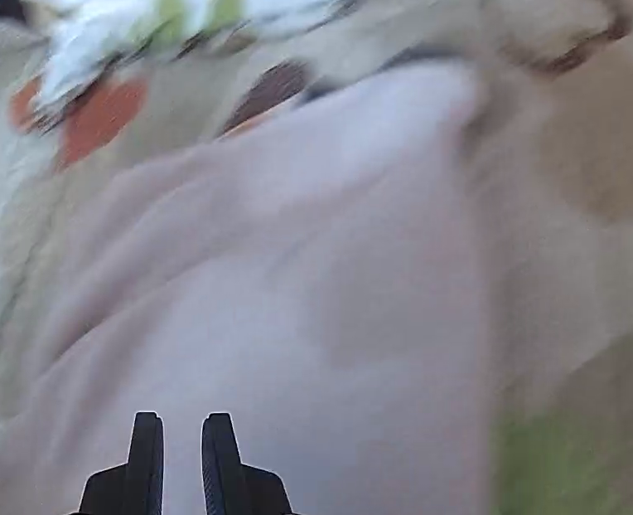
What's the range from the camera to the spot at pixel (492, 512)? 5.9 inches
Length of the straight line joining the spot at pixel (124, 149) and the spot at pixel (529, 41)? 11.0 inches
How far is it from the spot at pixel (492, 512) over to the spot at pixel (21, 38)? 27.1 inches
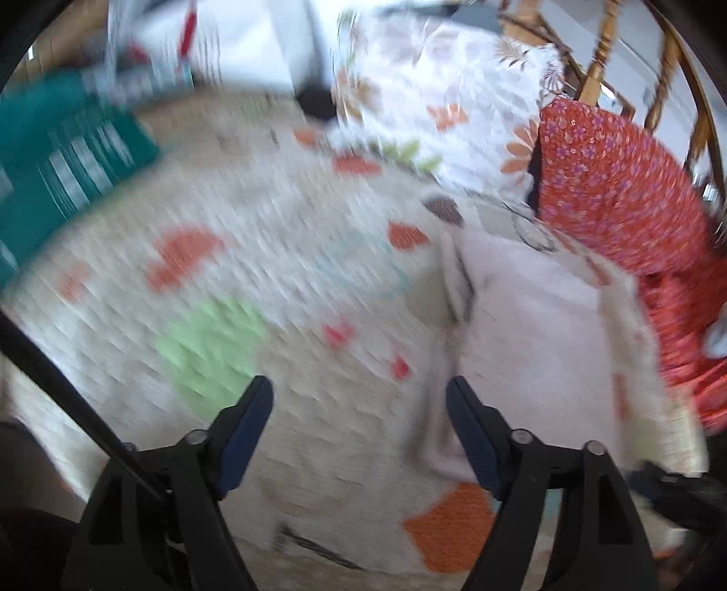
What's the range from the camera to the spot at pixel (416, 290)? 11.1 inches
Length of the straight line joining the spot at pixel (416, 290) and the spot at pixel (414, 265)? 1.6 inches
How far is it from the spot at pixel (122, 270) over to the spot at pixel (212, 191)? 6.1 inches
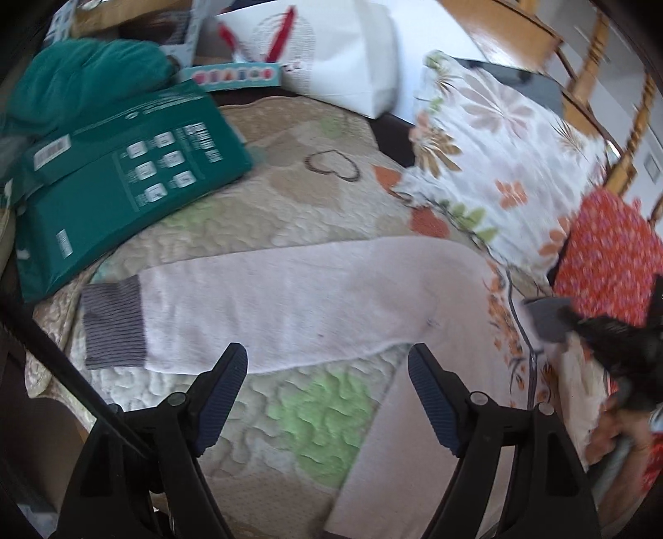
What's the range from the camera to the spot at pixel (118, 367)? 5.8 inches
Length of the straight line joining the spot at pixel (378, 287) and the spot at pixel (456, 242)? 9.0 inches
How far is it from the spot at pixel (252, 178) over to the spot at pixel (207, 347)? 9.8 inches
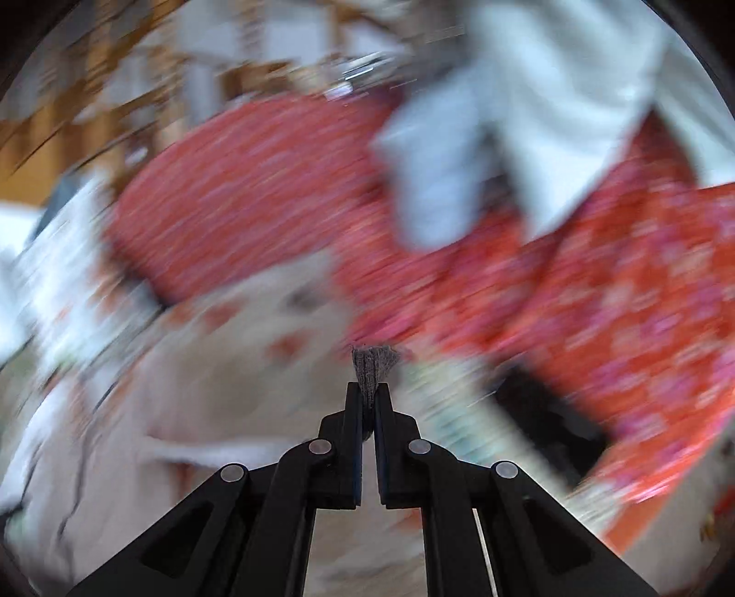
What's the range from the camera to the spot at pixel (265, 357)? 16.8 inches
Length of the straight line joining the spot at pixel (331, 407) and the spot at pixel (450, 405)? 5.9 inches
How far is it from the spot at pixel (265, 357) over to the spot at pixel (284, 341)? 1.7 inches
